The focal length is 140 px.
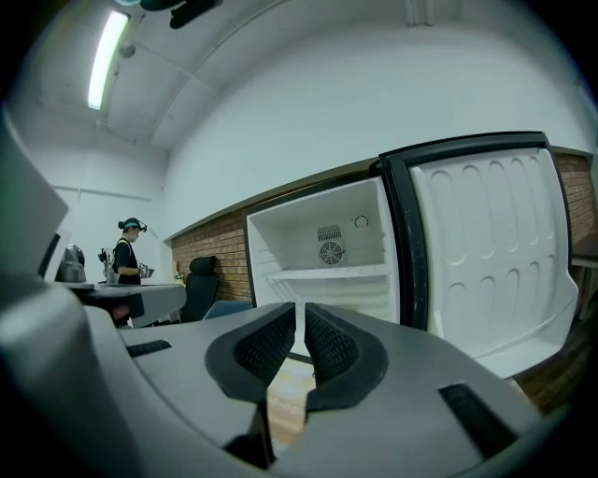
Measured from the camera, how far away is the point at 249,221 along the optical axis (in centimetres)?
44.4

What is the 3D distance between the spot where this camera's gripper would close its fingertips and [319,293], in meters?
0.494

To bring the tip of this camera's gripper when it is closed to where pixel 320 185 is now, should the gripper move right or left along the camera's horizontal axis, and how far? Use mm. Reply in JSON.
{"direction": "right", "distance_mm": 55}

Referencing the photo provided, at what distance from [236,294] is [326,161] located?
4.010 feet

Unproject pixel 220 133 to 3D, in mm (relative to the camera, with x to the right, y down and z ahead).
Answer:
(-776, -994, 1089)

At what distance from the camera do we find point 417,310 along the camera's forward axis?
0.606 feet

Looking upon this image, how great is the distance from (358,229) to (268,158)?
0.685 metres

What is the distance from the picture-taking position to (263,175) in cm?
81.5

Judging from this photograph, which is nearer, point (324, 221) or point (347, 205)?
point (347, 205)

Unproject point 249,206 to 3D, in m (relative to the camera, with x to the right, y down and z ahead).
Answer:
(-0.391, -0.225, 1.036)

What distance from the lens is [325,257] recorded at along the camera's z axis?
54.2 cm

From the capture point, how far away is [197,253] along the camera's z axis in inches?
57.79

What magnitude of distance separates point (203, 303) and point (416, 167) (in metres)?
1.495

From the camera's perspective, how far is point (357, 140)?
0.564 meters

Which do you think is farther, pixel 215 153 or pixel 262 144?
pixel 215 153

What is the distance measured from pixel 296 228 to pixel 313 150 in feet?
1.383

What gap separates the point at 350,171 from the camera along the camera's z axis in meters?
0.640

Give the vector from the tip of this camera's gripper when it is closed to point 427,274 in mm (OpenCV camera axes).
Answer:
(218, 10, 77)

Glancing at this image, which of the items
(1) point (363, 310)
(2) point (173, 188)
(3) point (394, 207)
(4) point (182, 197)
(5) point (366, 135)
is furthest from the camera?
(2) point (173, 188)

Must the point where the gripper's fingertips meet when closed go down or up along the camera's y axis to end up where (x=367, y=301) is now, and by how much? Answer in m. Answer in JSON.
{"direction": "down", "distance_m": 0.187}

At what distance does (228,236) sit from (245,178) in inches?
21.96

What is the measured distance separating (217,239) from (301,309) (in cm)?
109.4

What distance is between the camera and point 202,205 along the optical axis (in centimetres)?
115.2

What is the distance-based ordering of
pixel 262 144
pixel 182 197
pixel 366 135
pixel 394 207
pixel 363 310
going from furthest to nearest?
pixel 182 197
pixel 262 144
pixel 366 135
pixel 363 310
pixel 394 207

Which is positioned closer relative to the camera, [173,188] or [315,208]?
[315,208]

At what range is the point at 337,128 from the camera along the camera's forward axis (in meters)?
0.603

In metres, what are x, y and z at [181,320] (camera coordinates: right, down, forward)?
(-1.155, 0.828, 1.019)
